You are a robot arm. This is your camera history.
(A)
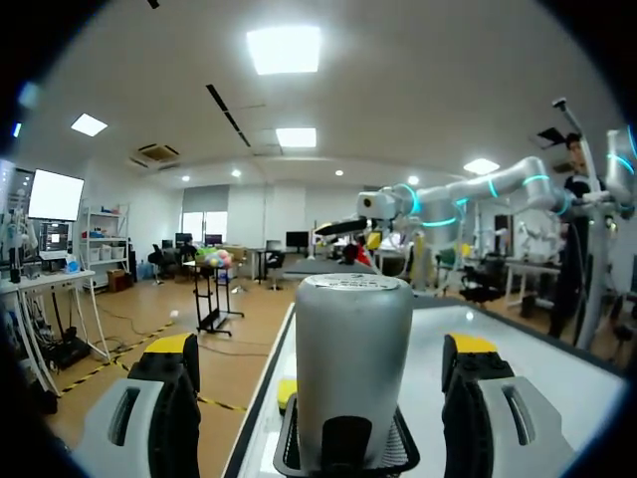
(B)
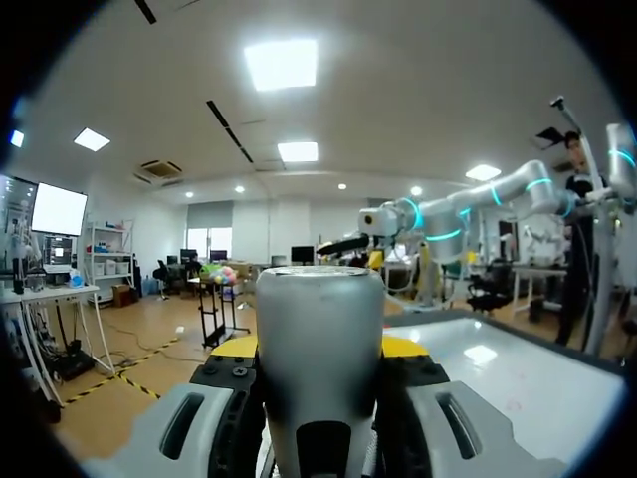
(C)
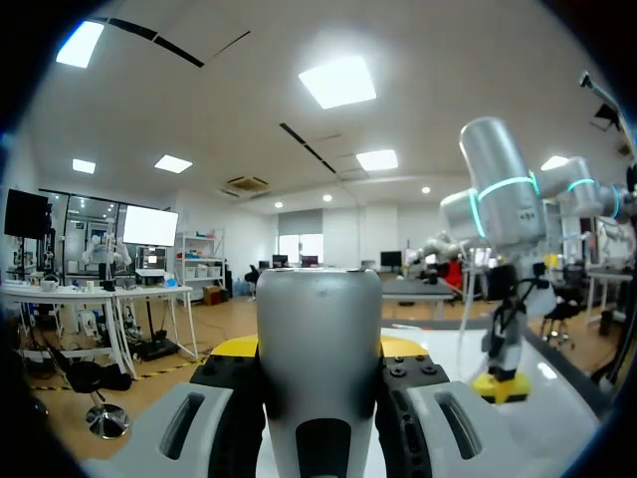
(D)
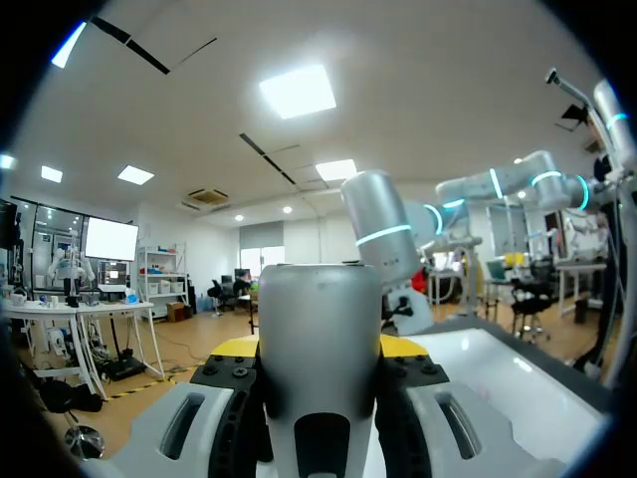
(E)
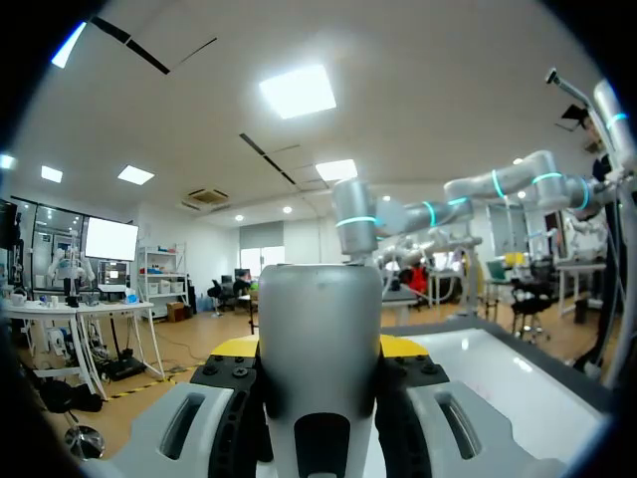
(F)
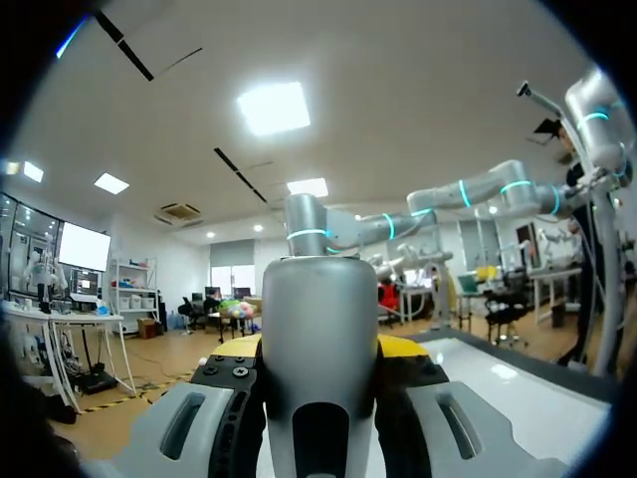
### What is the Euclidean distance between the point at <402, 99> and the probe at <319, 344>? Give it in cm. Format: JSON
{"estimate_cm": 234.9}

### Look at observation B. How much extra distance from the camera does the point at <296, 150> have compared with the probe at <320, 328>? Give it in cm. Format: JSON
{"estimate_cm": 300.0}

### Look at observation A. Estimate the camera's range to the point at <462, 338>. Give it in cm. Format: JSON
{"estimate_cm": 7.7}

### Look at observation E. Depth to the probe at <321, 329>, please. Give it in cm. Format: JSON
{"estimate_cm": 6.9}

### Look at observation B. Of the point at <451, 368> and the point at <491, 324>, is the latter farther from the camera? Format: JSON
{"estimate": true}

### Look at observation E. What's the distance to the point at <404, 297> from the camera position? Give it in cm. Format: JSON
{"estimate_cm": 160.7}

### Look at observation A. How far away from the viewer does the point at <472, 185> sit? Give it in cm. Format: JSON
{"estimate_cm": 68.9}

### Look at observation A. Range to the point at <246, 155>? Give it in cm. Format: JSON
{"estimate_cm": 364.4}

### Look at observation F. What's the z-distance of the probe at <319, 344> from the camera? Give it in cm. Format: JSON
{"estimate_cm": 6.9}

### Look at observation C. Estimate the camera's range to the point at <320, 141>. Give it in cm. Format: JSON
{"estimate_cm": 270.8}

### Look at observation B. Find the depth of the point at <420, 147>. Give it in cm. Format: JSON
{"estimate_cm": 284.6}

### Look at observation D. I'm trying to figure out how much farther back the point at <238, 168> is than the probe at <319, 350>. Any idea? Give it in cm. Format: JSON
{"estimate_cm": 288.5}

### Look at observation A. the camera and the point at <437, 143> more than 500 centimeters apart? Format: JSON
{"estimate": false}

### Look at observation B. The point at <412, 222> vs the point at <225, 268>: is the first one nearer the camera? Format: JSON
{"estimate": true}

